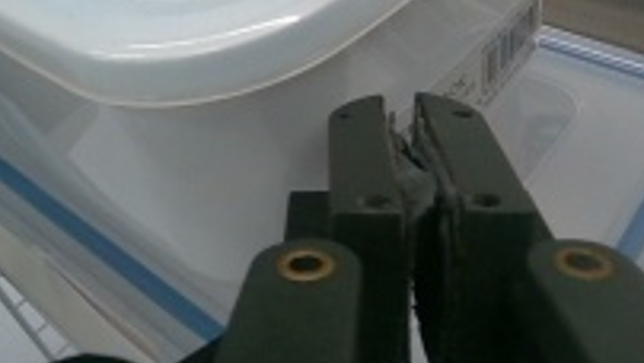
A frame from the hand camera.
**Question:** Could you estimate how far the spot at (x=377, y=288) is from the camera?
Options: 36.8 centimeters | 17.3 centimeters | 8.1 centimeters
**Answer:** 8.1 centimeters

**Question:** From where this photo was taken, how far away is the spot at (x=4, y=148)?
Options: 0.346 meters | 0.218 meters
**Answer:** 0.218 meters

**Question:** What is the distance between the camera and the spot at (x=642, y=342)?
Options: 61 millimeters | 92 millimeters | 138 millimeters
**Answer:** 61 millimeters

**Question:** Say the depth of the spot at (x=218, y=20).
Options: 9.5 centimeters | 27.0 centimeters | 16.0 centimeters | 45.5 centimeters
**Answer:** 9.5 centimeters

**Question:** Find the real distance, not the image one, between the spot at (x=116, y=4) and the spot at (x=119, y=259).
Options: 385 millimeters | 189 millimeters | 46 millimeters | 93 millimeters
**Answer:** 93 millimeters

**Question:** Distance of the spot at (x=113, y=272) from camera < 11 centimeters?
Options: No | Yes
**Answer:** No

